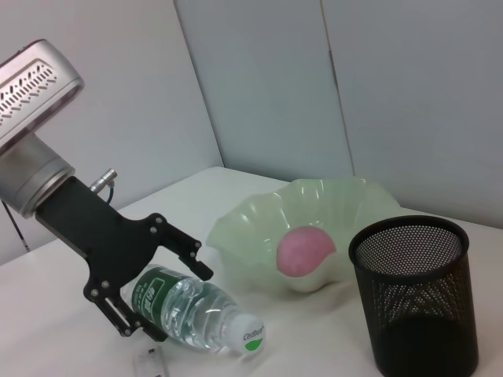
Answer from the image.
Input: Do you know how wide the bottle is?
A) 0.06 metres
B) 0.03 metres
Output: A
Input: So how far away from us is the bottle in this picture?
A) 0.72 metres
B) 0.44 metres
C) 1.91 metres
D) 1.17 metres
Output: B
